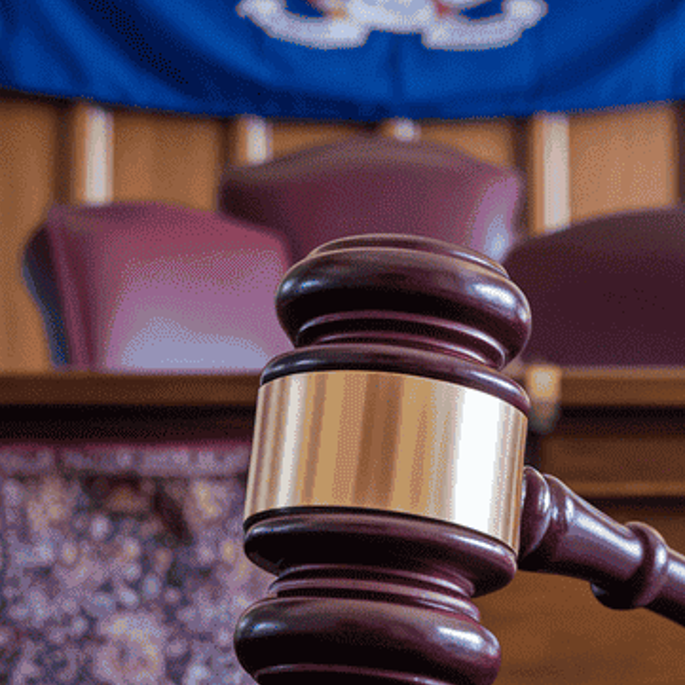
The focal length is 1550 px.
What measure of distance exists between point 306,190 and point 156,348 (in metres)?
0.59

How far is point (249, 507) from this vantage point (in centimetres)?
37

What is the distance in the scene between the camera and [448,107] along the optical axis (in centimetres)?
382

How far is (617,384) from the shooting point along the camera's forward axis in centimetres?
155

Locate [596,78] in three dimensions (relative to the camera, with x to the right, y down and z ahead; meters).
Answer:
(0.63, -0.65, 3.82)

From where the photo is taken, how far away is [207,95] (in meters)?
3.82

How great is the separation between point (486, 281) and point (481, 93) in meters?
3.53

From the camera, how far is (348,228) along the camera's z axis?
115 inches

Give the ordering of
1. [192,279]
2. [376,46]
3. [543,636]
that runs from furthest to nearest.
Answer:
1. [376,46]
2. [192,279]
3. [543,636]

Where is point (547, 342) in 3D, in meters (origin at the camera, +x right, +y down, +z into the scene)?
(0.32, 0.00, 2.39)

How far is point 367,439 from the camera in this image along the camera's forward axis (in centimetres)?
34

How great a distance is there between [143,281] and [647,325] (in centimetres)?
82

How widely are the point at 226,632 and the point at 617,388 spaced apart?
46 cm

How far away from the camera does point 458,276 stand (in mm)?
345

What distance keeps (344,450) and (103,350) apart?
218 centimetres

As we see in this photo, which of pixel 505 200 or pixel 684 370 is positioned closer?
pixel 684 370

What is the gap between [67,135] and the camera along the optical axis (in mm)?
3893

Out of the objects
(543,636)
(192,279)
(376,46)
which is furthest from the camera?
(376,46)

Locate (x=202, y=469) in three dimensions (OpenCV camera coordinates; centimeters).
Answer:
(-14, 13, 161)

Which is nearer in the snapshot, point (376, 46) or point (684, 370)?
point (684, 370)

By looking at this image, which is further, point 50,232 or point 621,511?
point 50,232

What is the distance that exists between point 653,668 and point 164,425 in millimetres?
557

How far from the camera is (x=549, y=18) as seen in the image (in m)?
3.83
